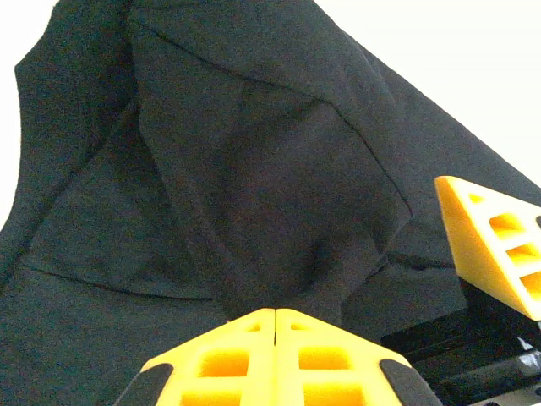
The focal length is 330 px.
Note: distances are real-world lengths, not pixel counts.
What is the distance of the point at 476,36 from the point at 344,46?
0.554 ft

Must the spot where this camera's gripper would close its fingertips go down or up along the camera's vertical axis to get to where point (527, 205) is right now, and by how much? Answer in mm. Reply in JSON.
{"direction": "up", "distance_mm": 34}

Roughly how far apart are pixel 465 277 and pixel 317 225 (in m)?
0.085

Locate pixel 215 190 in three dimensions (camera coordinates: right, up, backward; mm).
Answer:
(-30, 6, -179)

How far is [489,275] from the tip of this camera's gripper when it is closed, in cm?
9.7

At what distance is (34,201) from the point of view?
157 millimetres

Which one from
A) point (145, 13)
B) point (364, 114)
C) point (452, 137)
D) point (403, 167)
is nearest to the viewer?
point (145, 13)

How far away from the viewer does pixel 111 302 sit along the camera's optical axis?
0.180 metres

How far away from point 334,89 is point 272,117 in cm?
4.7

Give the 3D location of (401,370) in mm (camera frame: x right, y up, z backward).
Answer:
(24, -31, -61)

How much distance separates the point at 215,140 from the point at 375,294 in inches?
6.97

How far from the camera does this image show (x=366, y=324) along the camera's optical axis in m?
0.262

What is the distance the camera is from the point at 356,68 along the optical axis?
0.214 meters

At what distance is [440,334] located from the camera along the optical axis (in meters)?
0.162

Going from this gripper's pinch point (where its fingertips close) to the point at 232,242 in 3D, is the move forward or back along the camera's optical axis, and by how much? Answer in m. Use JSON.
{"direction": "forward", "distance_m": 0.090}

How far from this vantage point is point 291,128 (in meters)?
0.188

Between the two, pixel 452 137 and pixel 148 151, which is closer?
pixel 148 151

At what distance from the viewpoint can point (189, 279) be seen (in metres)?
0.198

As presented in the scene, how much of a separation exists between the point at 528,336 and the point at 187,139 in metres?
0.171

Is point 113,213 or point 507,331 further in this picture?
point 113,213

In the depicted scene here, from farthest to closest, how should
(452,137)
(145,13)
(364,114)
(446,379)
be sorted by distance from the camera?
(452,137), (364,114), (145,13), (446,379)

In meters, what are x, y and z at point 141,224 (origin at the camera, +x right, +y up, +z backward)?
(-0.071, -0.012, -0.181)

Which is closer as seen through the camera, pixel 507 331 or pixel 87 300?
pixel 507 331

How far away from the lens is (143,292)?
0.187 m

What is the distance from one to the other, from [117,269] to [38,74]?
0.332ft

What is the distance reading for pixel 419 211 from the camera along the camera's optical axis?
0.265 metres

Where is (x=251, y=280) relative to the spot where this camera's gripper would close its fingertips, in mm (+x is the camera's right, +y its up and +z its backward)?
(-13, -10, -97)
